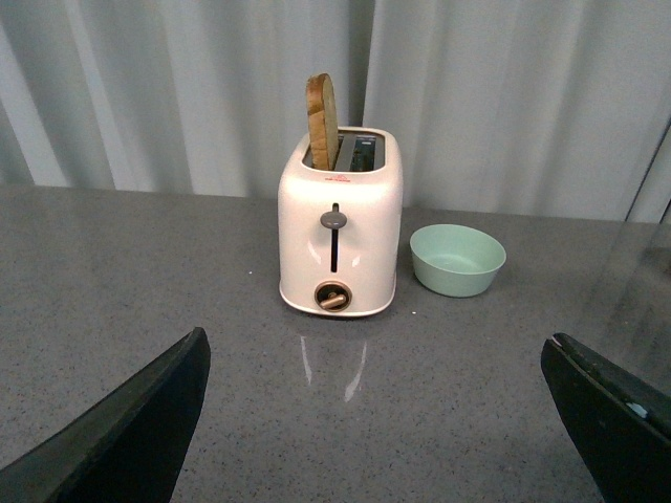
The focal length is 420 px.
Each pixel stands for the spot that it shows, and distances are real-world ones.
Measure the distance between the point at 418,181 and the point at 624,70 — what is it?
0.33 m

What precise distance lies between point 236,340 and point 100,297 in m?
0.20

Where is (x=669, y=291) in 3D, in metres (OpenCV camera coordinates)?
(0.435, 0.045, 0.539)

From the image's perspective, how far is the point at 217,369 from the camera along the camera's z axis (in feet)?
1.34

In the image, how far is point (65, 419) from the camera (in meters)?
0.36

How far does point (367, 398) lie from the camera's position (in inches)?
15.12

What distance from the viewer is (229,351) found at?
0.43m

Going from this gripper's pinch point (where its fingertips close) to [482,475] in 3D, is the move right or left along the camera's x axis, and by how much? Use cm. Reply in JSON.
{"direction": "right", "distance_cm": 10.6}

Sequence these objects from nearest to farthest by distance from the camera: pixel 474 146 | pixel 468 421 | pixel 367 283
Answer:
pixel 468 421, pixel 367 283, pixel 474 146

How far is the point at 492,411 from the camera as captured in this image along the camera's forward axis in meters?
0.37

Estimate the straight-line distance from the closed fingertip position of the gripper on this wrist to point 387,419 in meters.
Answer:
0.29

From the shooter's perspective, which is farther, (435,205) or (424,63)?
(435,205)

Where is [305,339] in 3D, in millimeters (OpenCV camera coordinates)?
(-32, 87, 449)

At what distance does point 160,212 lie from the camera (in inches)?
28.11

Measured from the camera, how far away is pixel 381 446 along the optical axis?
0.34 m

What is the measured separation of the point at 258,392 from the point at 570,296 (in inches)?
15.85

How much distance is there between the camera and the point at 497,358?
429 mm

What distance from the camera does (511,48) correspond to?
59.0 centimetres

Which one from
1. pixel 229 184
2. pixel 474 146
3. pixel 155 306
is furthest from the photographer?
pixel 229 184

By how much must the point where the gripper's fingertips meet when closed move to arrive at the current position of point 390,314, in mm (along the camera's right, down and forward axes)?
(56, 45, 385)

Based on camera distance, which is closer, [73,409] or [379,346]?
[73,409]

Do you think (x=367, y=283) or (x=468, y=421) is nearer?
(x=468, y=421)

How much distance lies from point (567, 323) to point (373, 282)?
0.785ft

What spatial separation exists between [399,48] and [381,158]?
241mm

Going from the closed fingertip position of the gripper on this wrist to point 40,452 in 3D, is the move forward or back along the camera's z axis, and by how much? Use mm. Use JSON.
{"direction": "back", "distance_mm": 39}

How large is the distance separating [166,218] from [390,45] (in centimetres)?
44.3

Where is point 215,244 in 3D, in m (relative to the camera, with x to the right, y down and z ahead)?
(-0.177, -0.019, 0.619)
